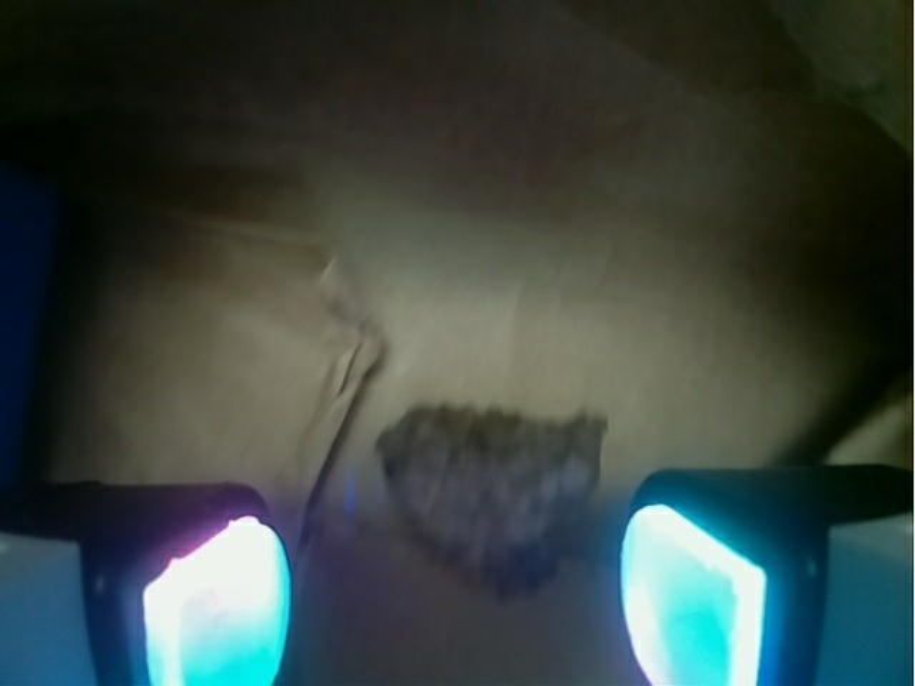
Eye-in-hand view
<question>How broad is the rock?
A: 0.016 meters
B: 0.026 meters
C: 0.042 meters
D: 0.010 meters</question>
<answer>C</answer>
